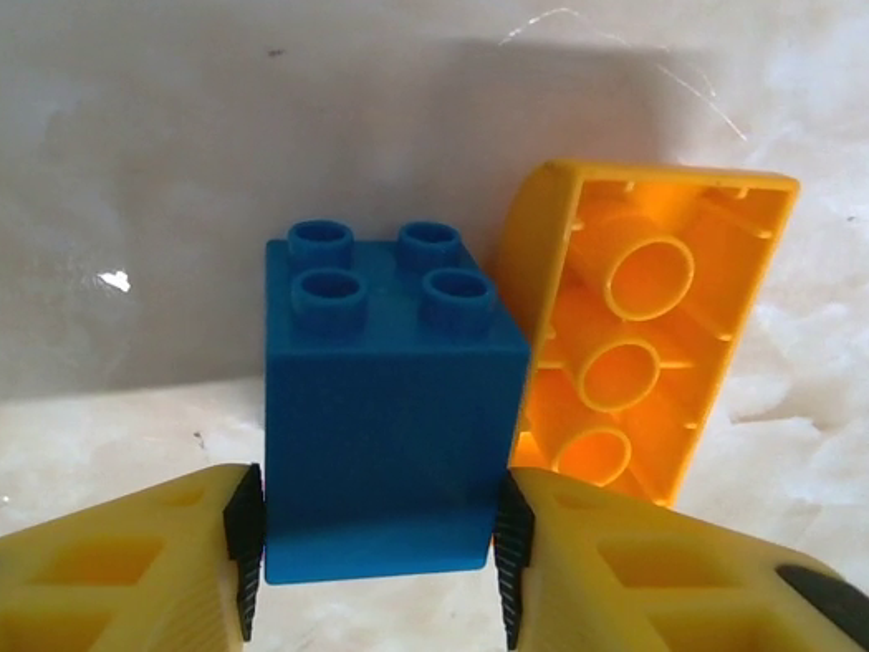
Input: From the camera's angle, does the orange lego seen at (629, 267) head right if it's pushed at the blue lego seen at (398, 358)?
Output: no
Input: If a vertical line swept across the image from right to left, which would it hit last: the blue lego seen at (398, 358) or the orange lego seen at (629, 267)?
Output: the blue lego
